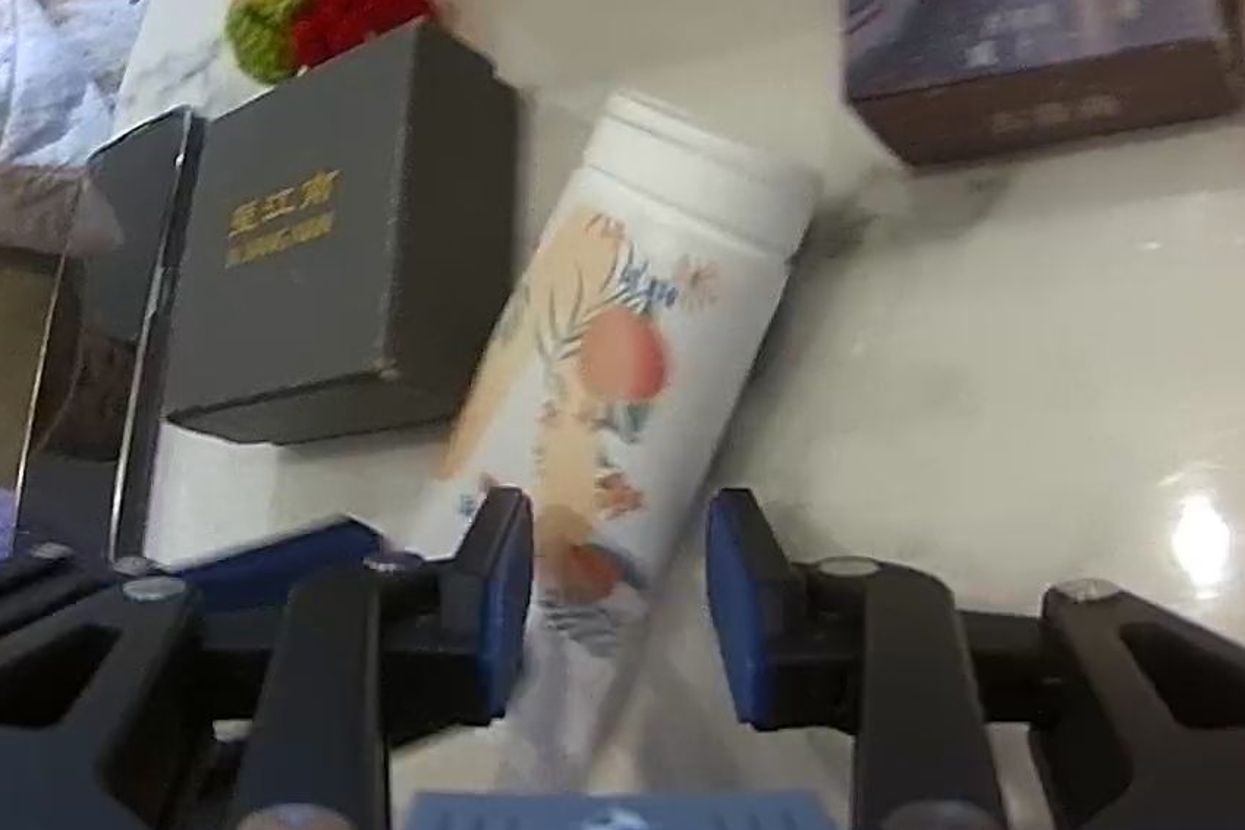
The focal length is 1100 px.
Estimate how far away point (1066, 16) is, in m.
0.139
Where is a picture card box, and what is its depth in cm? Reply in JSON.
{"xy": [349, 242], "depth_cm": 19.9}
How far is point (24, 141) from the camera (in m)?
0.615
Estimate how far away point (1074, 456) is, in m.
0.143
